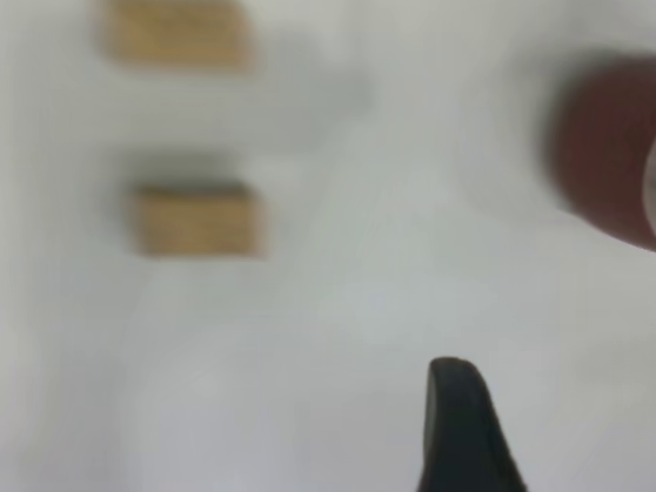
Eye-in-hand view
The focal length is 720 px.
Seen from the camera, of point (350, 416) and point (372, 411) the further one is point (350, 416).
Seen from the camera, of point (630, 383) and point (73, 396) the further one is point (630, 383).
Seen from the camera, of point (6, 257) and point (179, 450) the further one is point (179, 450).
